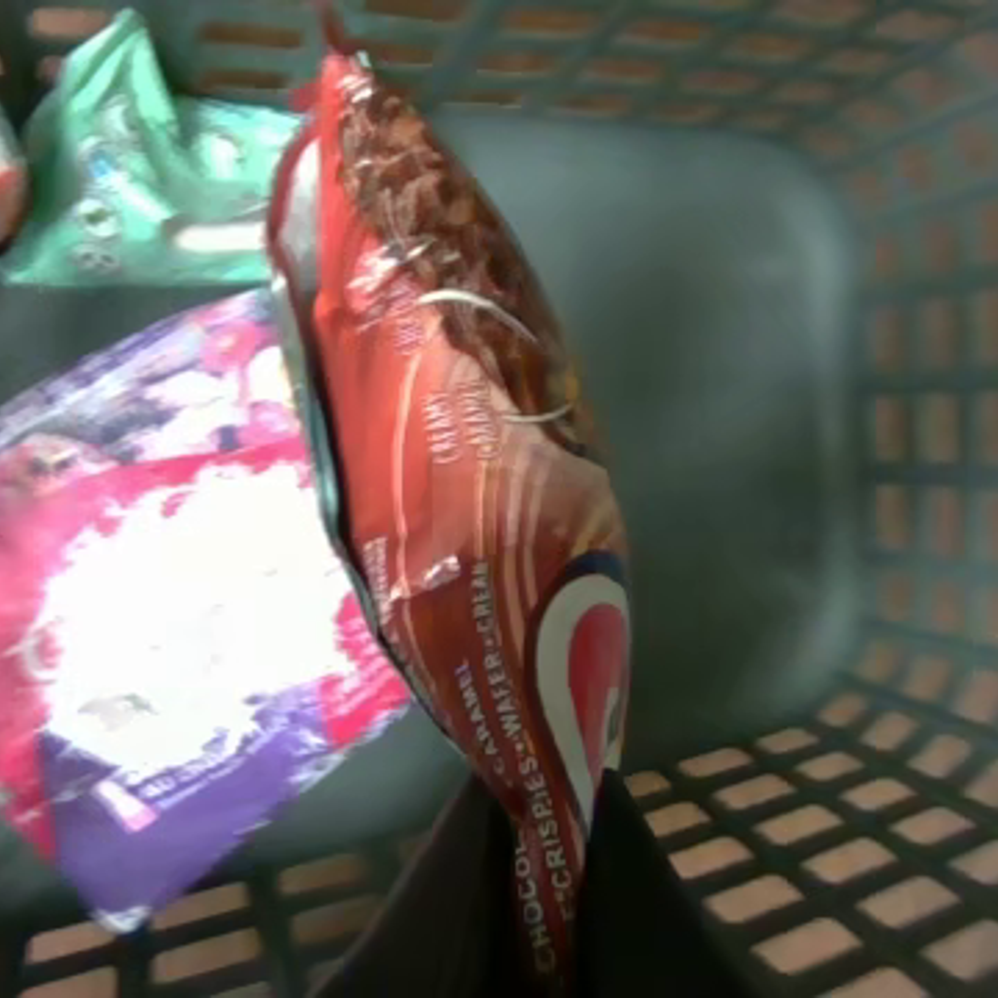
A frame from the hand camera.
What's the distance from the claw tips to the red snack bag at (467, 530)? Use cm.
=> 3.8
